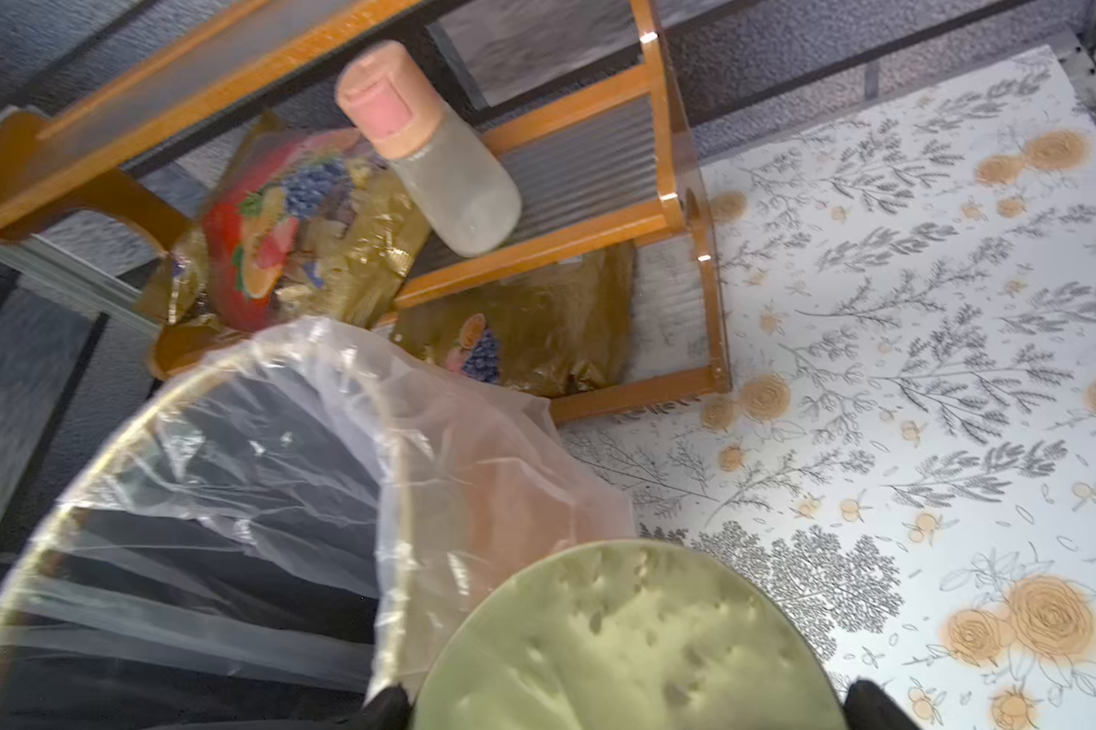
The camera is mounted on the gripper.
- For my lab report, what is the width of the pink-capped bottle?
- 51 mm
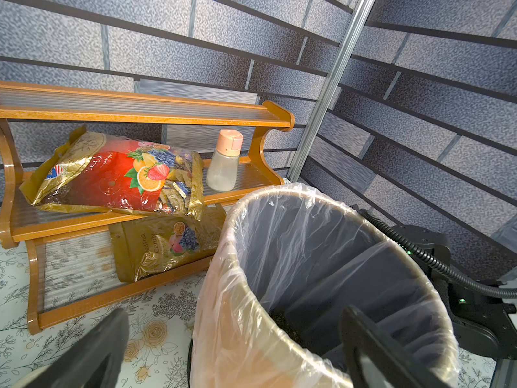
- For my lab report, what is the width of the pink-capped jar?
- 54 mm
